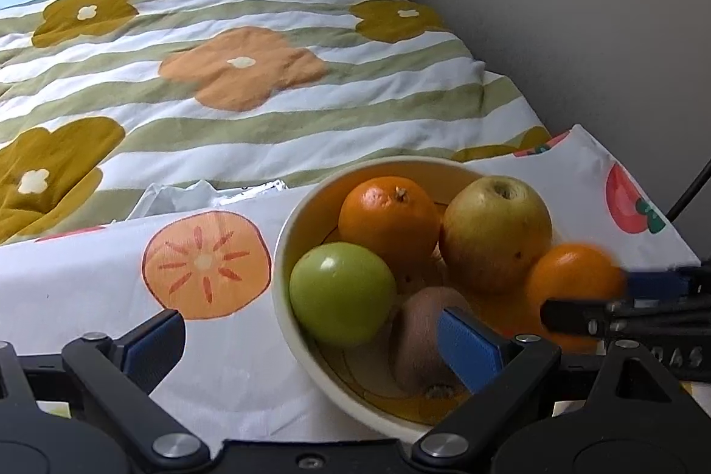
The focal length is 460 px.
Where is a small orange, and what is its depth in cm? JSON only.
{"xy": [391, 216], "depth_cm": 25.1}
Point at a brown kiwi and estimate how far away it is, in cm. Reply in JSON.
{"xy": [418, 368], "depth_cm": 20.7}
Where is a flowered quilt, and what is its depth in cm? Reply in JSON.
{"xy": [36, 120], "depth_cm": 65.3}
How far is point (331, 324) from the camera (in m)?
0.217
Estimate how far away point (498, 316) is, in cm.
25.2
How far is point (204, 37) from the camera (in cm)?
83.8
